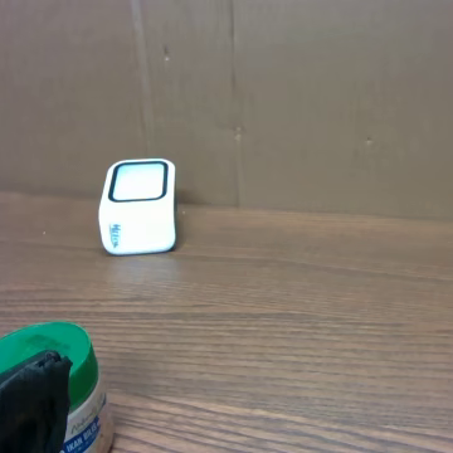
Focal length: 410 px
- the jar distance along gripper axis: 0.13 m.
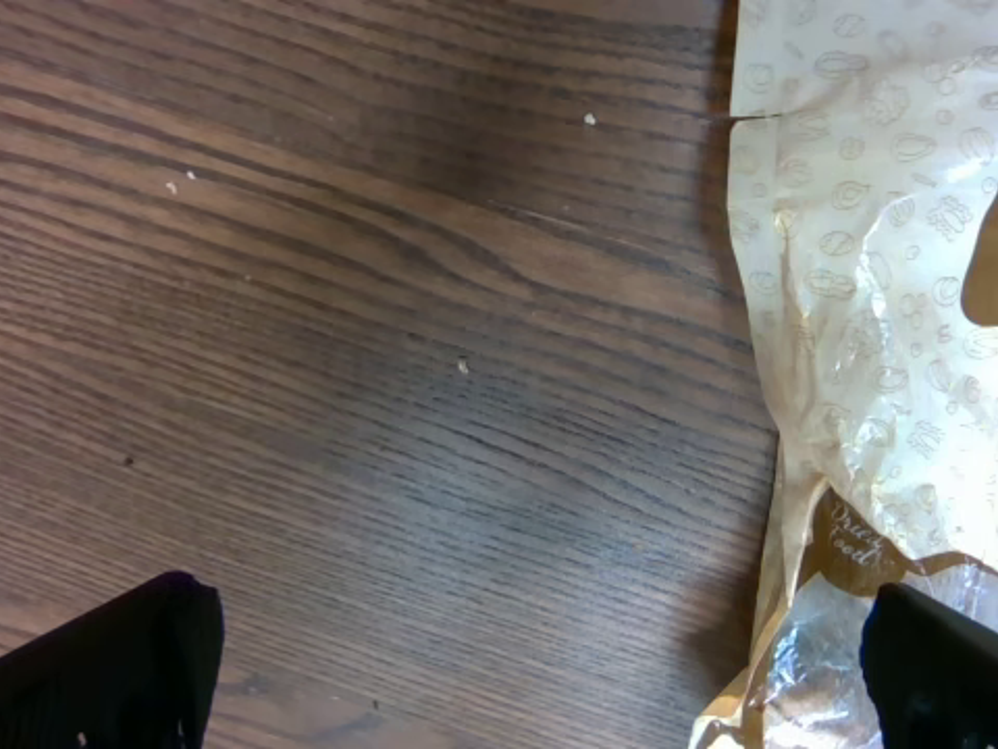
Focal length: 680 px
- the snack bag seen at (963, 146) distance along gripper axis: 0.04 m.
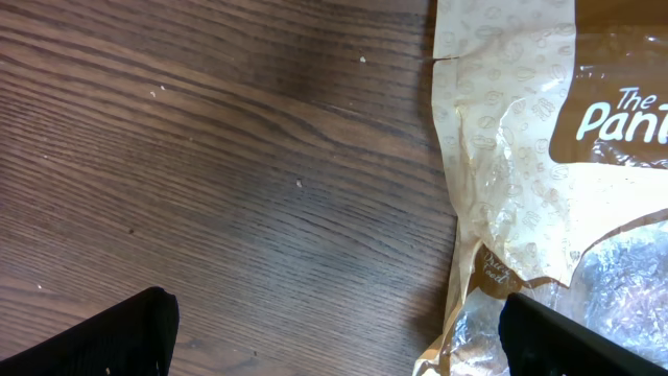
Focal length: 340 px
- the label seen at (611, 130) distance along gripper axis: 0.04 m.
